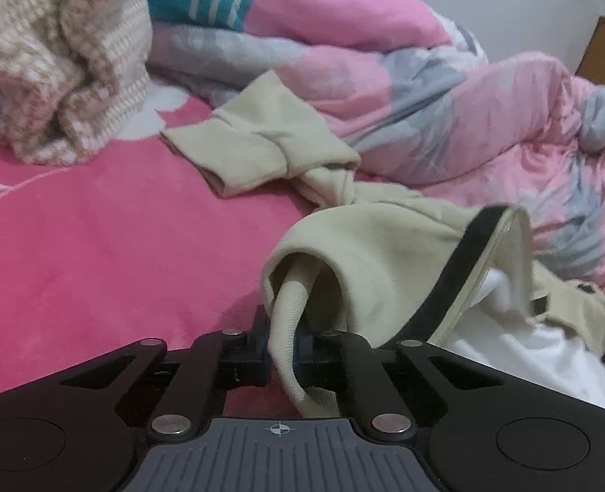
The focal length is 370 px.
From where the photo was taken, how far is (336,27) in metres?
0.45

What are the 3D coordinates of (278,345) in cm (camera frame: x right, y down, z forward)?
(-0.7, 3.1, 11.4)

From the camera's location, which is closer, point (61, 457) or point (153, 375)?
point (61, 457)

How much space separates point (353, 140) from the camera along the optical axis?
1.374 ft

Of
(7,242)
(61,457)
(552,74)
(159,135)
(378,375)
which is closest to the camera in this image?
(61,457)

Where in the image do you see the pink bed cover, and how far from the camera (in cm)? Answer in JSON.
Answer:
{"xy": [81, 250], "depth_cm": 16.5}

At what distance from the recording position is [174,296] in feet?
0.57

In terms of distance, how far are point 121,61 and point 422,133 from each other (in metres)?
0.34

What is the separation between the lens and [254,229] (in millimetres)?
263

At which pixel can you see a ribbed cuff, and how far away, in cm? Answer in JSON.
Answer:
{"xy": [251, 145], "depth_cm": 31.7}

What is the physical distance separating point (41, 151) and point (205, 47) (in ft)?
0.90

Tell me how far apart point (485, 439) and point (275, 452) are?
0.04 meters

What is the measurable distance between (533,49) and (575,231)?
235.4cm

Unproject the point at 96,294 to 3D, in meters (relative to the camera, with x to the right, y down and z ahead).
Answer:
(-0.092, 0.023, 0.149)

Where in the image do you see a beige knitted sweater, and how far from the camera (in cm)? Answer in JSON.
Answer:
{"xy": [47, 36], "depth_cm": 20.1}

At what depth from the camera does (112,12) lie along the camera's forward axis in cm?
21.7

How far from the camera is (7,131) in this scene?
0.617ft

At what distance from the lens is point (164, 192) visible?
24.7 centimetres

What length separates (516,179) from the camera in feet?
1.62

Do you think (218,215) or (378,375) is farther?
(218,215)
